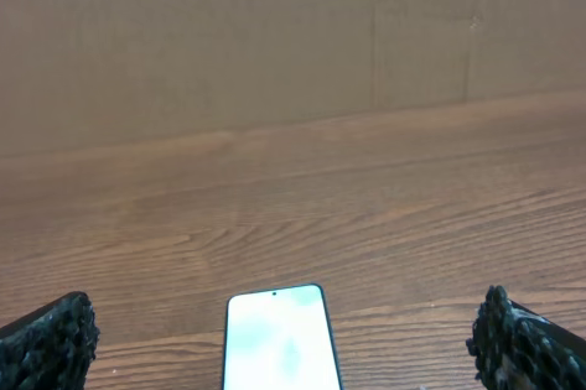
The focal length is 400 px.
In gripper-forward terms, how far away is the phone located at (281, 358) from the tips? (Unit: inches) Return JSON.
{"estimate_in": 5}
